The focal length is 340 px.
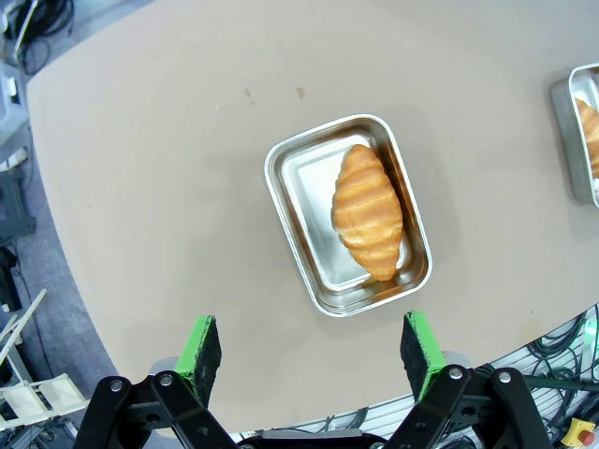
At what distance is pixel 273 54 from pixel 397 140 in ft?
0.547

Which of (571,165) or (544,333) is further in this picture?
(544,333)

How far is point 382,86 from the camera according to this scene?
1.125ft

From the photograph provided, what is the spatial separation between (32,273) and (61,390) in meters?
0.587

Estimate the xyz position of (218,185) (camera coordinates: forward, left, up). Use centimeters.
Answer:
(37.2, 9.0, 4.9)

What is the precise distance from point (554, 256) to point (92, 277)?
62.9 cm

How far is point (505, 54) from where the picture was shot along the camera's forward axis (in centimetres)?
32.5

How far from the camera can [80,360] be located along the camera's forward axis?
1353mm

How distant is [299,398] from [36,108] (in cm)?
55.7

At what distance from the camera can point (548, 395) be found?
56.5cm

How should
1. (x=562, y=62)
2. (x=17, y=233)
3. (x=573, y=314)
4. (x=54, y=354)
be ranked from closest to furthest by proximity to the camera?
(x=562, y=62) → (x=573, y=314) → (x=17, y=233) → (x=54, y=354)

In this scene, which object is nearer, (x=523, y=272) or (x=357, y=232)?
(x=357, y=232)

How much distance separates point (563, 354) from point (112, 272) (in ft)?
2.818

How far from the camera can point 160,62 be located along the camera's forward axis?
13.71 inches

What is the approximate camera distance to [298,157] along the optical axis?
36.2 cm

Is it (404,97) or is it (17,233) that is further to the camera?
(17,233)

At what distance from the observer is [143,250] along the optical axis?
1.282ft

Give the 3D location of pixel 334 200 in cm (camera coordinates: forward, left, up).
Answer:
(35.2, -3.7, 3.0)

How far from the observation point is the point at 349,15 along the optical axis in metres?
0.329

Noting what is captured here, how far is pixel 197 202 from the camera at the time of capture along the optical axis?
37.7 cm

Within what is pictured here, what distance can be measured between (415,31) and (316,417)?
0.512 meters

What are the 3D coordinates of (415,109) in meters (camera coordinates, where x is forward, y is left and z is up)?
(0.346, -0.128, 0.132)

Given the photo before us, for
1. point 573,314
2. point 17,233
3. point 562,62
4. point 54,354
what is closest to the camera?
point 562,62
